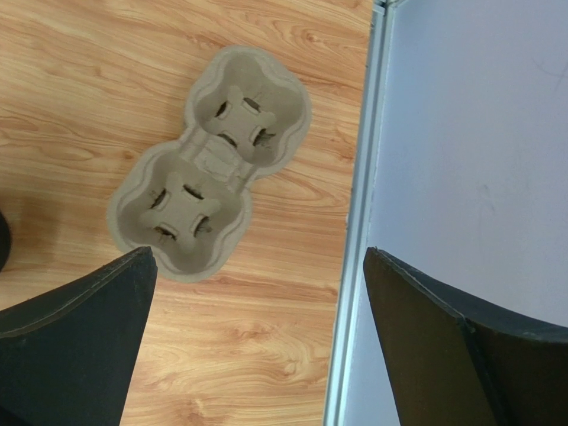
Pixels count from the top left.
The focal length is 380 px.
Operator: how far away is the cup carrier at <208, 164> from the camera in this shot
In millimetres, please.
Robot: 326 mm
Operator: Guess how far the point at <234, 68> is from the lens. In millimetres, please.
Robot: 343 mm
Operator: Which would the camera see as farther away: the point at <247, 268> or the point at <560, 323>?
Robot: The point at <247, 268>
Operator: What distance separates the point at <355, 323> from the camera (millimetres)?
Robot: 480 mm
Operator: What's the depth of the point at <12, 219> in this frame (millimetres)?
Robot: 320 mm
Operator: I want to know how far the point at <125, 49> is from the camera. In millimetres, please.
Robot: 363 mm
